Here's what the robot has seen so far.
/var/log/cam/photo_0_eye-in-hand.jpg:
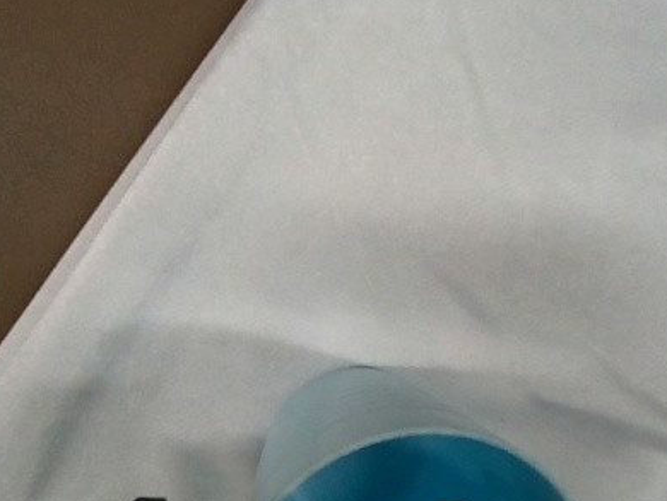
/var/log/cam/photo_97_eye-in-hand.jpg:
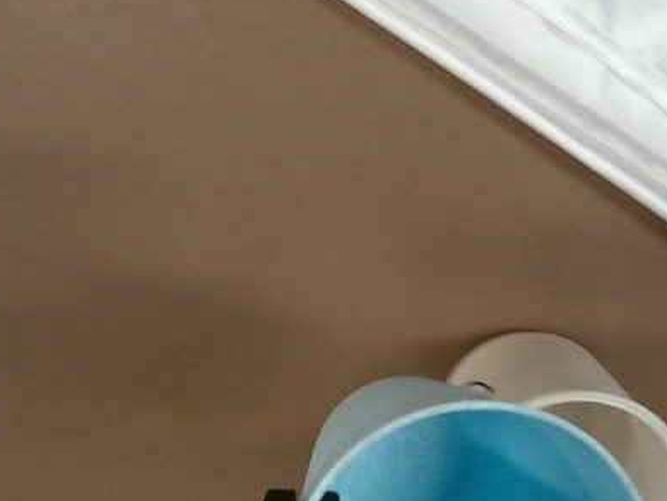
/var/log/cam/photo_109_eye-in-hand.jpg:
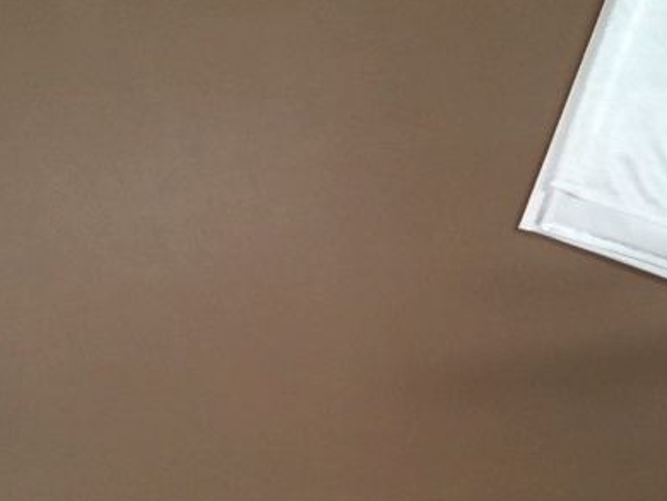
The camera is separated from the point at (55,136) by 24.1 inches.
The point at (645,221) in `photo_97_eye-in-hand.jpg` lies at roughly 12.3 inches from the camera.
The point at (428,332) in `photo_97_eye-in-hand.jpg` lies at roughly 13.0 inches from the camera.
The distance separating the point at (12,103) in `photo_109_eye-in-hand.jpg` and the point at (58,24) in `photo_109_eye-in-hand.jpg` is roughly 3.2 inches.
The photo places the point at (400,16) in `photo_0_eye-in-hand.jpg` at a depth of 8.0 inches.
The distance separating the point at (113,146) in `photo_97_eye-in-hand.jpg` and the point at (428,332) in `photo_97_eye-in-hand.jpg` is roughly 7.0 inches.
